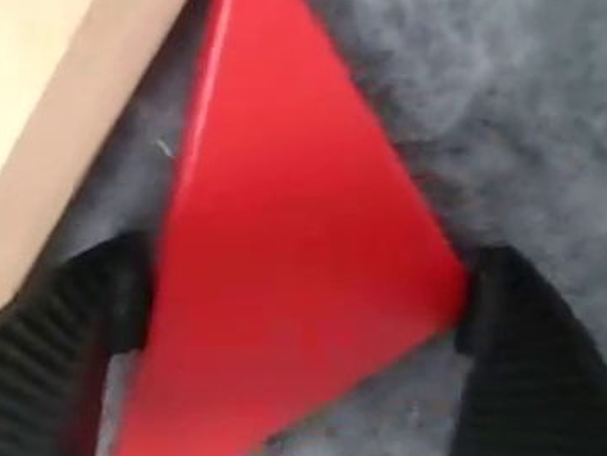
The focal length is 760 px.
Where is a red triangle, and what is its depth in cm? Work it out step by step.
Position in the image: (307, 265)
Edge pixels: (167, 222), (463, 287)
Apparent size = √((463 − 167)² + (287 − 222)²) = 303 px
True size ≈ 4.5 cm
Distance = focal length × true size / apparent size = 760 × 4.5 / 303 = 11.3 cm
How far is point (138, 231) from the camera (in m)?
0.117
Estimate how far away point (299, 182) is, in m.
0.105
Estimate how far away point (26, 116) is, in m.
0.111
